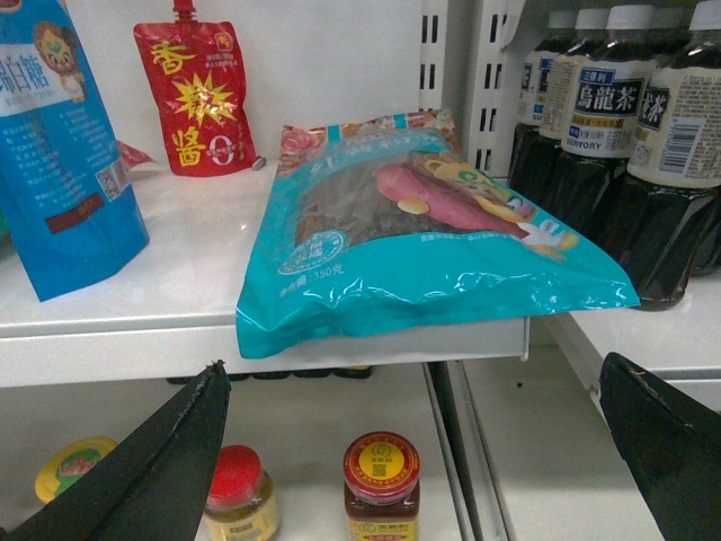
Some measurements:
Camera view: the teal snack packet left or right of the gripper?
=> Easy: right.
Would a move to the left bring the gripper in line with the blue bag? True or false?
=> true
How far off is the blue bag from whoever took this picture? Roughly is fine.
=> Somewhere near 265mm.
